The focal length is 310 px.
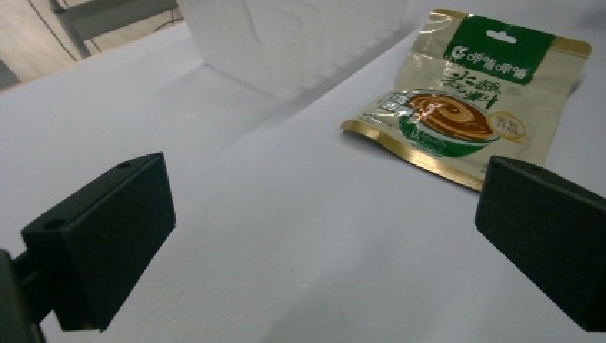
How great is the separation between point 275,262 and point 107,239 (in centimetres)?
11.3

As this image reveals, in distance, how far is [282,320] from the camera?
0.480 feet

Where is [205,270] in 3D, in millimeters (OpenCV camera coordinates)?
(-53, 53, 167)

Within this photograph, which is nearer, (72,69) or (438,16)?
(438,16)

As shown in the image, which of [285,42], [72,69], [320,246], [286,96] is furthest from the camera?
[72,69]

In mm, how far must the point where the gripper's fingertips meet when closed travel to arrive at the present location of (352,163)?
107

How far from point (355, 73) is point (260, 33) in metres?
0.096

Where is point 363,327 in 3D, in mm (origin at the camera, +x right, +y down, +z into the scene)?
(28, 72, 142)

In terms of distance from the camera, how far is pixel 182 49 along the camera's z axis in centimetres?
36.8

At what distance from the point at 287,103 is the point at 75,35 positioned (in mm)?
1583

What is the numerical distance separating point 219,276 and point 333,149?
0.117 m

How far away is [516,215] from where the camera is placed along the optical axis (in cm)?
8.0

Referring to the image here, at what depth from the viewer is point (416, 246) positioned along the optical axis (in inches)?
6.65

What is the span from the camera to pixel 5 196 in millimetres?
219

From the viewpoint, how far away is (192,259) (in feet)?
0.567

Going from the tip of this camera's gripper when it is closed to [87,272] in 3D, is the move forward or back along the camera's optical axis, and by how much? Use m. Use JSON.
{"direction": "back", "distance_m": 0.053}

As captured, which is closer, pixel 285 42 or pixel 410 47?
pixel 285 42

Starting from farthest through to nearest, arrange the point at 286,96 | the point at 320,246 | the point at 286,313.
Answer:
the point at 286,96 > the point at 320,246 > the point at 286,313

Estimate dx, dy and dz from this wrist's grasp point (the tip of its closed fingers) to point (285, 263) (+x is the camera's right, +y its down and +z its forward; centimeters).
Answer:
(-2.0, 4.7, 5.5)

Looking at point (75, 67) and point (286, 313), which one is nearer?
point (286, 313)

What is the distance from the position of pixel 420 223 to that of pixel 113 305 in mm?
157

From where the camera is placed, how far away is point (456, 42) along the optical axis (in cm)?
27.8

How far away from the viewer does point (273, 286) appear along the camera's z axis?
0.158 m

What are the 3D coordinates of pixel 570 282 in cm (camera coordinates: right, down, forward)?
(5.9, 2.4, 6.7)

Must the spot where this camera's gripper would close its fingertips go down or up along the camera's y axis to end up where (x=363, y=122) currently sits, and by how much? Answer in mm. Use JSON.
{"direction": "up", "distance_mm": 38}

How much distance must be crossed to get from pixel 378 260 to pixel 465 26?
0.236 m

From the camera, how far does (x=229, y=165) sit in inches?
8.80
